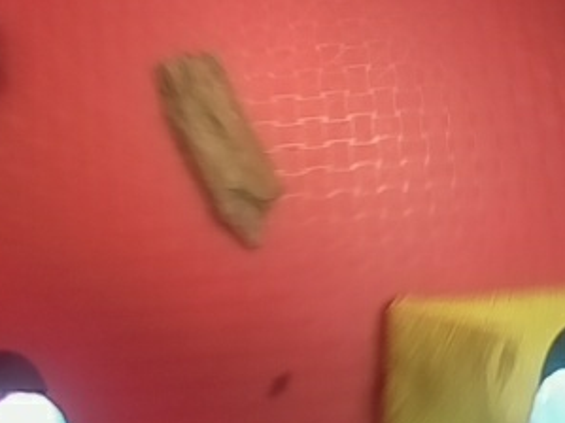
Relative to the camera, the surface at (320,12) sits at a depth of 21cm.
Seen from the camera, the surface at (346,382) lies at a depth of 21cm.
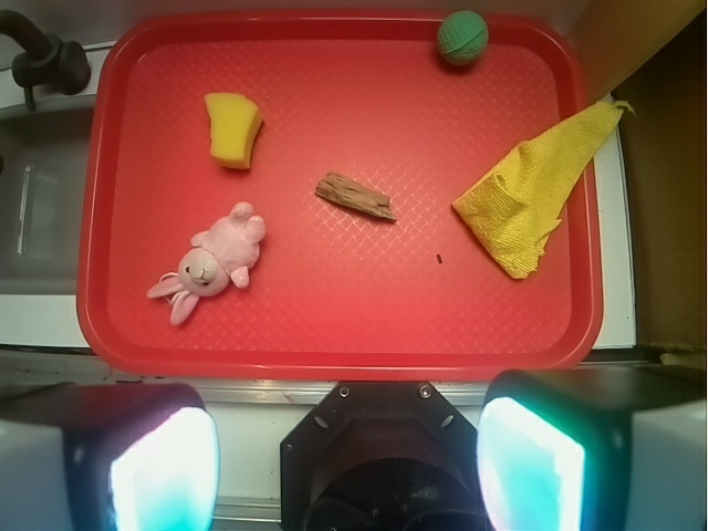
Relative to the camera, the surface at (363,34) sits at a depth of 31cm.
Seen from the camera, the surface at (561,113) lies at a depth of 30cm.
